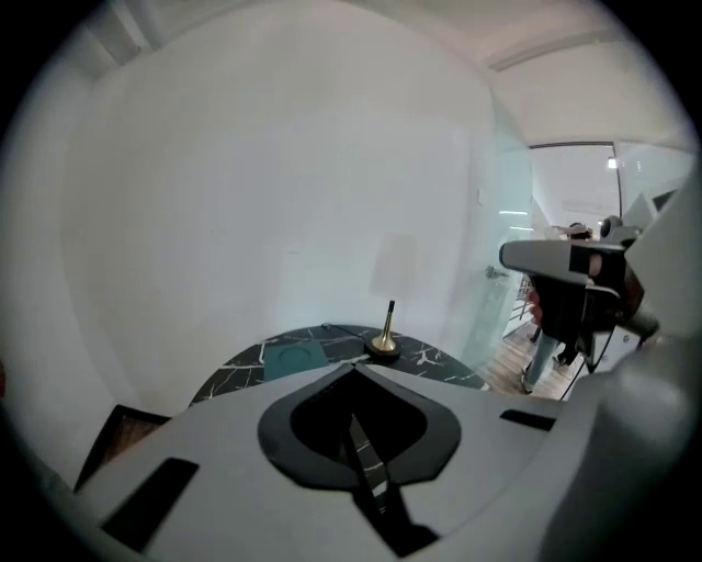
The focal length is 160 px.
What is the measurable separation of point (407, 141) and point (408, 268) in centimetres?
55.5

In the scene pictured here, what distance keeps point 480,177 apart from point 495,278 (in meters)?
0.63

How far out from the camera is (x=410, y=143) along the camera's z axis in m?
0.55

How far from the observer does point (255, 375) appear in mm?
340

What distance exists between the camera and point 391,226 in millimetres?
626

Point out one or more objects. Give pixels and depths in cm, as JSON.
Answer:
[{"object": "teal container", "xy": [287, 357], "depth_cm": 35.0}]

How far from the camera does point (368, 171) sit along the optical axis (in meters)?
0.53

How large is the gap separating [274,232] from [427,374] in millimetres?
630

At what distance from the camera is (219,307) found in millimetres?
477

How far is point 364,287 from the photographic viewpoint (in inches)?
25.29

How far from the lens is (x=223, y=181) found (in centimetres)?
38.7

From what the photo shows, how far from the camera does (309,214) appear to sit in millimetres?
511

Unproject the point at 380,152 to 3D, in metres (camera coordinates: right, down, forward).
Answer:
(0.104, -0.484, 0.524)

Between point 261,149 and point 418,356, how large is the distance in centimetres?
82.6

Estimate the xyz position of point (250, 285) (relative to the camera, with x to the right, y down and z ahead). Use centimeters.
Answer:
(-33.9, 1.6, 50.2)

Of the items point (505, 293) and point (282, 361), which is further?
point (505, 293)

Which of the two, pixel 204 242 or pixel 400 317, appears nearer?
pixel 204 242

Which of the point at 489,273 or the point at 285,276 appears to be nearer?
the point at 285,276
